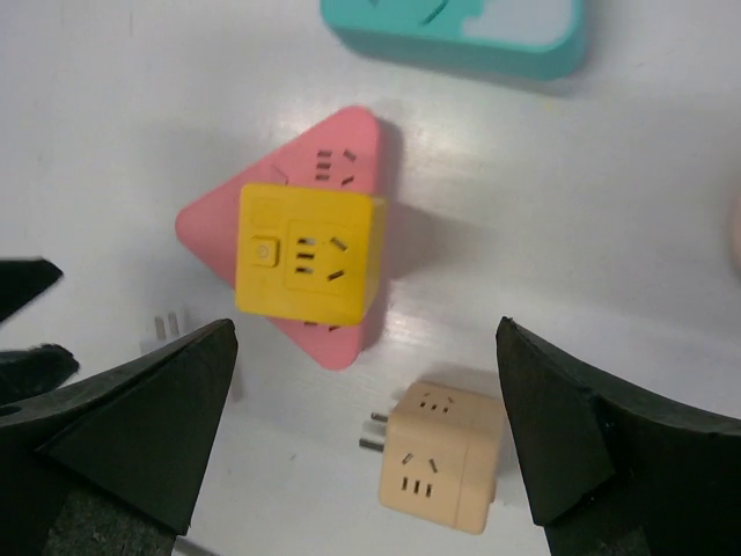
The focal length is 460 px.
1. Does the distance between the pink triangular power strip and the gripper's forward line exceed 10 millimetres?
Yes.
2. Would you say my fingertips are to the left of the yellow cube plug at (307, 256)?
No.
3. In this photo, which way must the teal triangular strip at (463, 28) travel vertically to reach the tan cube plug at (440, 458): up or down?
Down.
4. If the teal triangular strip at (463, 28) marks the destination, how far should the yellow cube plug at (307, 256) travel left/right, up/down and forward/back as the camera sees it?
Right by 71 millimetres; up by 107 millimetres; forward by 10 millimetres.
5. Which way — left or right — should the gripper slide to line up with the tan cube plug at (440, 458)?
Right.
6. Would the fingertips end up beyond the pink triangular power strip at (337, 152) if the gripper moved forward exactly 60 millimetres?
No.
